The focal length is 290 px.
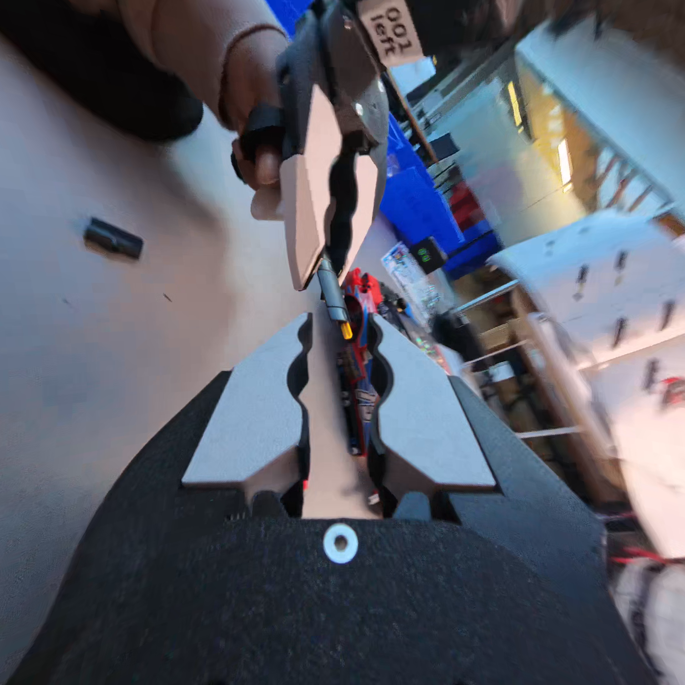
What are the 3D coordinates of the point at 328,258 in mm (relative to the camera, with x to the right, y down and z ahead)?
(-8, -48, 163)

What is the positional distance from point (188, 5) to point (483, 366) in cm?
61.7

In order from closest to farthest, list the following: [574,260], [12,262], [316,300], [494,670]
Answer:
[494,670], [12,262], [316,300], [574,260]

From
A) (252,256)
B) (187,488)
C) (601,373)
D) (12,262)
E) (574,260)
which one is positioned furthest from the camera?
(574,260)

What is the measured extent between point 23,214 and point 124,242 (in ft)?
0.12

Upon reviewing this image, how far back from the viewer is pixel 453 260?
489.2 centimetres

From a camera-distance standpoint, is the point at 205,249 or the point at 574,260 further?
the point at 574,260

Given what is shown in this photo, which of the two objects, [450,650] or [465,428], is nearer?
[450,650]

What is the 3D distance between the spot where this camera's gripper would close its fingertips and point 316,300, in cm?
14.7

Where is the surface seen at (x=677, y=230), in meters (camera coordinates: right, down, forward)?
(3.502, -1.169, 3.003)

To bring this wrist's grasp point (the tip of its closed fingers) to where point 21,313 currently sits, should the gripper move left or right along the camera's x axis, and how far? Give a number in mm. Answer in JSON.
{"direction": "left", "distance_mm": 134}

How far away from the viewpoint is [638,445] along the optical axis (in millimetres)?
361

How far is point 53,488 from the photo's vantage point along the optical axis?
107 mm

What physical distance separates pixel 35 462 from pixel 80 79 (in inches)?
8.53

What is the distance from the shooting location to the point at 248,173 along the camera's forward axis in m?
0.21

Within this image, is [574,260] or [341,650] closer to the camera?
[341,650]

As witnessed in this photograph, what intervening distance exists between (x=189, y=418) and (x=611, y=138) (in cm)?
534.0

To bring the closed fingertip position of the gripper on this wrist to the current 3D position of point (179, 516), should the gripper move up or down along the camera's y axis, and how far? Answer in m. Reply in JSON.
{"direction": "down", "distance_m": 0.049}

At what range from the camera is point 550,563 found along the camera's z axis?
0.05 meters

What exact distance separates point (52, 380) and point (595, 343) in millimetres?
531

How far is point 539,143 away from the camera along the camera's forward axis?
15.241ft

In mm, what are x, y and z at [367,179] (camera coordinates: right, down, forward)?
(16, -106, 187)

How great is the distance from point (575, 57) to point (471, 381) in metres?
6.09

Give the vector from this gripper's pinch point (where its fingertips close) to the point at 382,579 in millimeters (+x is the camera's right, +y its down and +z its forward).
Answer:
(6, 52, -107)

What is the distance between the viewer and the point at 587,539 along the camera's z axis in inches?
2.12

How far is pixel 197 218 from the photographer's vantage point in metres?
0.22

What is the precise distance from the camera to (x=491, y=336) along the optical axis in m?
2.53
